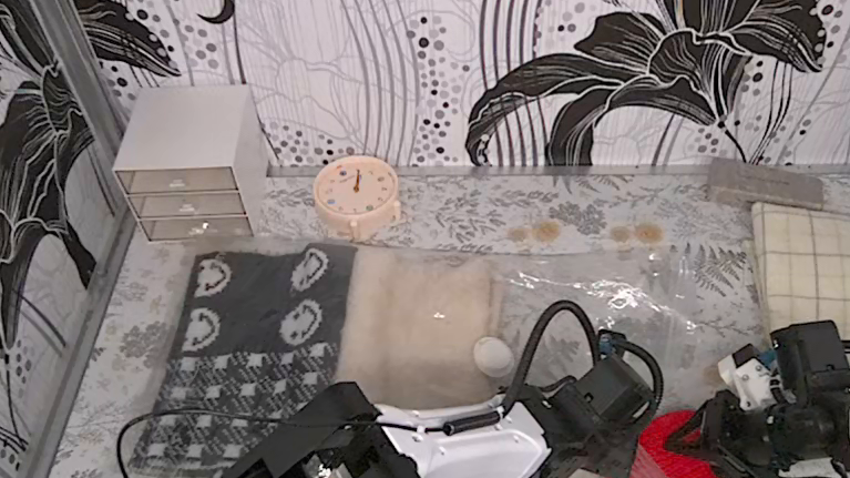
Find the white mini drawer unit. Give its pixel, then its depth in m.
(196, 156), 1.065 m
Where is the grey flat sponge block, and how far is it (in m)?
(731, 179), 1.180 m
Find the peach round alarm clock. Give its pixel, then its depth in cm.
(356, 196), 117.0 cm
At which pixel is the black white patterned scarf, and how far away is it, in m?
(255, 327), 1.007 m
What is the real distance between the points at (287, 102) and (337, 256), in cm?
26.9
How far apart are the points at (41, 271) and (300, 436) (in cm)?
65.9
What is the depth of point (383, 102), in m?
1.183
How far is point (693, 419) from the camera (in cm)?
88.0
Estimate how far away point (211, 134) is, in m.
1.094
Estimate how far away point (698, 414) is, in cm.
87.1
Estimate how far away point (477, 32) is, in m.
1.099
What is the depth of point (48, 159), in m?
1.057
